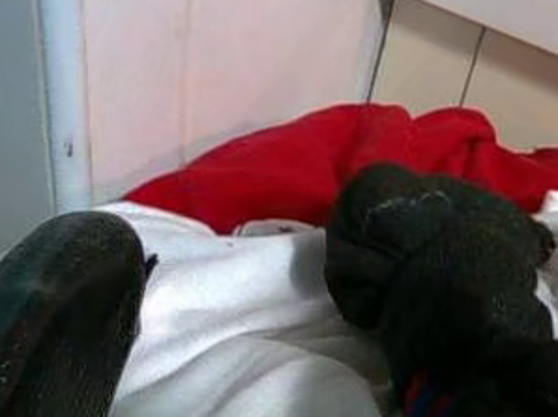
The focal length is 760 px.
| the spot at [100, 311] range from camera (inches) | 3.4 |
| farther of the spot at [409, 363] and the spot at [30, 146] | spot at [30, 146] |
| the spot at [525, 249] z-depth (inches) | 7.2 |
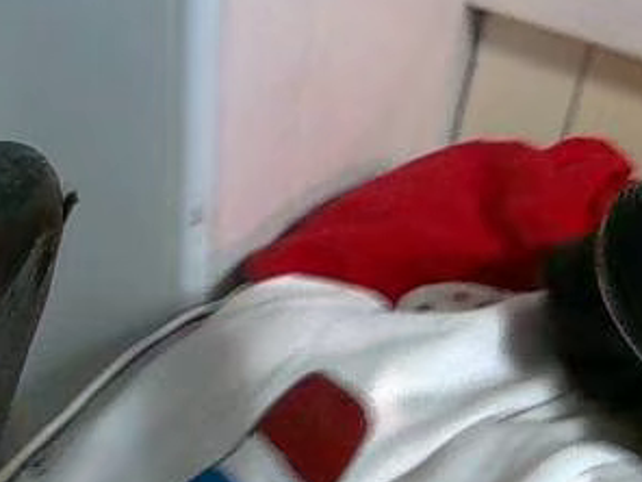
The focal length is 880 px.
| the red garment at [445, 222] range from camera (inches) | 12.6 |
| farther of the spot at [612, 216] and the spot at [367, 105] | spot at [367, 105] |
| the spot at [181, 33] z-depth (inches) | 10.9 |
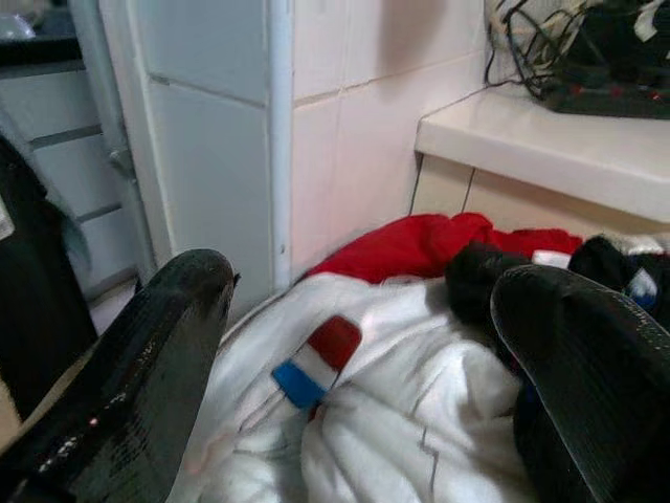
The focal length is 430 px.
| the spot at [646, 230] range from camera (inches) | 15.0 |
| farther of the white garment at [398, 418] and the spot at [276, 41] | spot at [276, 41] |
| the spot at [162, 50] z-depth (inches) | 11.6 |
